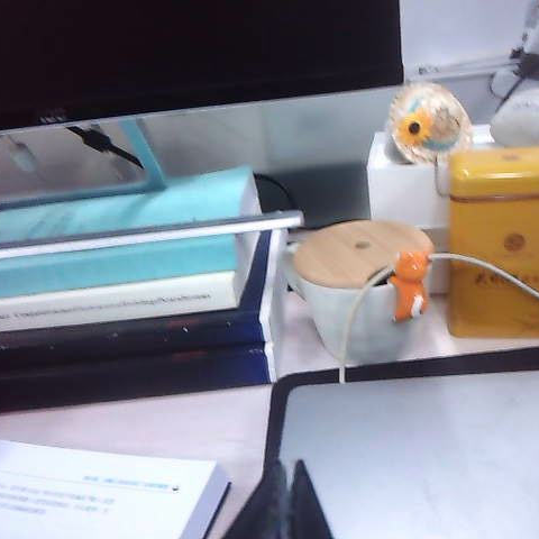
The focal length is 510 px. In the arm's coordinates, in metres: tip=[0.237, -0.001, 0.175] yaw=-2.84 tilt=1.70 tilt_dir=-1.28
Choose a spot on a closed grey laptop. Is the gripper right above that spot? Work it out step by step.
Closed grey laptop: at (480, 450)
Spot straight below the gripper: below the image
Offset right in the image ≈ 0.065 m
Offset up in the image ≈ 0.134 m
Image right, in the arm's axes = (cos(yaw), sin(yaw)) = (cos(-2.84), sin(-2.84)) = (-0.955, -0.297)
Image up, in the arm's axes = (-sin(yaw), cos(yaw)) = (0.297, -0.955)
Move = offset right × image right + offset up × image up = 0.065 × (-0.955, -0.297) + 0.134 × (0.297, -0.955) = (-0.022, -0.147) m
Target = tip + move = (0.237, -0.001) + (-0.022, -0.147) = (0.215, -0.148) m
Length of the move = √((-0.022)² + (-0.147)²) = 0.149 m
Lined up (within 0.02 m)? 0.149 ≥ 0.02, so no
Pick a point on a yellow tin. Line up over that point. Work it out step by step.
Yellow tin: at (512, 240)
Spot straight below the gripper: below the image
Offset right in the image ≈ 0.116 m
Offset up in the image ≈ 0.266 m
Image right, in the arm's axes = (cos(yaw), sin(yaw)) = (cos(-2.84), sin(-2.84)) = (-0.955, -0.297)
Image up, in the arm's axes = (-sin(yaw), cos(yaw)) = (0.297, -0.955)
Move = offset right × image right + offset up × image up = 0.116 × (-0.955, -0.297) + 0.266 × (0.297, -0.955) = (-0.032, -0.288) m
Target = tip + move = (0.237, -0.001) + (-0.032, -0.288) = (0.205, -0.289) m
Length of the move = √((-0.032)² + (-0.288)²) = 0.290 m
Lined up already (within 0.02 m)? 0.290 ≥ 0.02, so no
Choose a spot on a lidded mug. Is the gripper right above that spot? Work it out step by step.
Lidded mug: at (356, 286)
Spot straight below the gripper: below the image
Offset right in the image ≈ 0.005 m
Offset up in the image ≈ 0.233 m
Image right, in the arm's axes = (cos(yaw), sin(yaw)) = (cos(-2.84), sin(-2.84)) = (-0.955, -0.297)
Image up, in the arm's axes = (-sin(yaw), cos(yaw)) = (0.297, -0.955)
Move = offset right × image right + offset up × image up = 0.005 × (-0.955, -0.297) + 0.233 × (0.297, -0.955) = (0.064, -0.224) m
Target = tip + move = (0.237, -0.001) + (0.064, -0.224) = (0.301, -0.225) m
Length of the move = √(0.064² + (-0.224)²) = 0.233 m
Lined up (within 0.02 m)? 0.233 ≥ 0.02, so no
